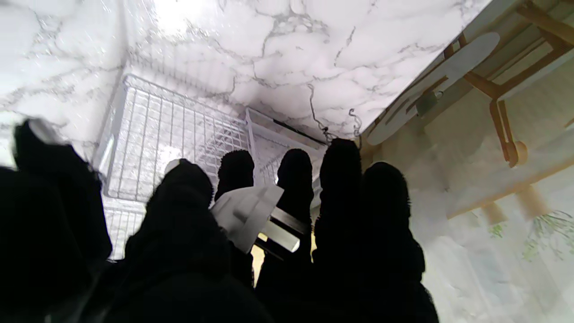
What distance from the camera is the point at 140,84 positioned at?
0.26 m

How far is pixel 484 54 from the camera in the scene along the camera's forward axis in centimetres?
54.6

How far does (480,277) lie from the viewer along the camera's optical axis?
1.432ft

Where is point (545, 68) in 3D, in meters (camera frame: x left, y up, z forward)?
(-0.465, 0.182, 0.422)

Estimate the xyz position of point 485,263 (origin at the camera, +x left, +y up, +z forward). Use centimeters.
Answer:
(-36.4, -16.4, 43.3)

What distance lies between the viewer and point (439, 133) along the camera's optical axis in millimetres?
583

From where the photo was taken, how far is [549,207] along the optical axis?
371 millimetres

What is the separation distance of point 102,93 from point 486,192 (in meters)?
0.64

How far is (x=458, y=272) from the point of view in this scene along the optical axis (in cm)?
47.0

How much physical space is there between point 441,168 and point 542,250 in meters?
0.23

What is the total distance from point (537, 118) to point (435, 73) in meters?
0.30

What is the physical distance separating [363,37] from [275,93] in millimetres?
128

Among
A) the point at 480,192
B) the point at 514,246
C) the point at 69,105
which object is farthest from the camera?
the point at 480,192

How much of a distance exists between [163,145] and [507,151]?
0.60m

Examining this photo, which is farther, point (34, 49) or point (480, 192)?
point (480, 192)

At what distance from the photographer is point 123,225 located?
591 mm

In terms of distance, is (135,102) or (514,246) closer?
(135,102)

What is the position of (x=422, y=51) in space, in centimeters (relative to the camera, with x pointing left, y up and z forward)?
(-18.9, 16.1, 32.7)

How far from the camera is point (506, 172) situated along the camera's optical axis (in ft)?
1.43

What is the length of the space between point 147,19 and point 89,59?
3.15 inches

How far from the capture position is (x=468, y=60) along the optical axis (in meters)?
0.57

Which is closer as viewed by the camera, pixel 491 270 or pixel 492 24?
pixel 491 270

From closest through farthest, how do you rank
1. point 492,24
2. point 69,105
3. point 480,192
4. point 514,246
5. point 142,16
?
1. point 142,16
2. point 69,105
3. point 514,246
4. point 480,192
5. point 492,24
